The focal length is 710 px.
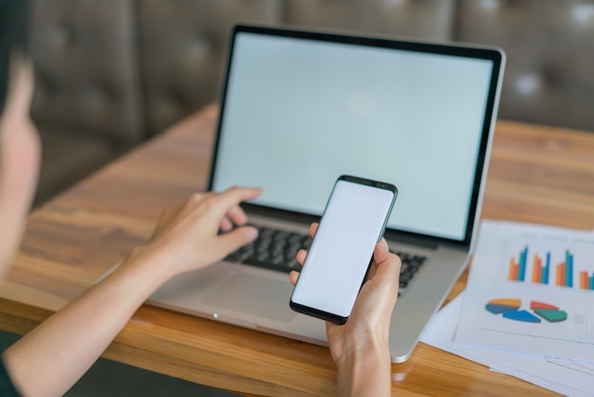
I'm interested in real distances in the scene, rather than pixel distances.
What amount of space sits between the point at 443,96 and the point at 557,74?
0.98 metres

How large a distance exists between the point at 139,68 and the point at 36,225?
4.12 feet

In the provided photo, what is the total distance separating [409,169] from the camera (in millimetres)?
984

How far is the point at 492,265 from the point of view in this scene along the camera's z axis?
0.92m

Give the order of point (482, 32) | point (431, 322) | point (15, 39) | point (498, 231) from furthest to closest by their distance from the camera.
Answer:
point (482, 32) > point (498, 231) > point (431, 322) > point (15, 39)

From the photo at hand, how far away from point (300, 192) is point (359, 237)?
0.98ft

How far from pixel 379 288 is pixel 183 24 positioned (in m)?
1.59

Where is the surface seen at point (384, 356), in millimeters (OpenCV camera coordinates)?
(84, 151, 680)

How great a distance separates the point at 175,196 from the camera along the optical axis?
3.81ft

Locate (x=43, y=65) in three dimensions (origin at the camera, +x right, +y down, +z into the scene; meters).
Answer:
(-0.81, -0.43, 2.29)

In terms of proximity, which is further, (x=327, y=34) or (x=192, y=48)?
(x=192, y=48)

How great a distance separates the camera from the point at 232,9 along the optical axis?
2.05m

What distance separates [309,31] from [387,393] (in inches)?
22.5

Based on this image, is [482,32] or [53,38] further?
[53,38]

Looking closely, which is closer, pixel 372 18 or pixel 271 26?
pixel 271 26

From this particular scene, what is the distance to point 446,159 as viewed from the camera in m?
0.96

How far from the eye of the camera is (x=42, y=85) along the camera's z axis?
2.32m

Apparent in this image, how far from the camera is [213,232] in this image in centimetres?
92

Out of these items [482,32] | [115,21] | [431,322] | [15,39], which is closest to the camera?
[15,39]

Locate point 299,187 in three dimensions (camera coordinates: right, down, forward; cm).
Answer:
(0, -2, 104)

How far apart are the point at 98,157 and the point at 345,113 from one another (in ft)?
3.86

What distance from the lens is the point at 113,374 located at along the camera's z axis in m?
1.13

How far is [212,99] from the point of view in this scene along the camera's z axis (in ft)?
7.10
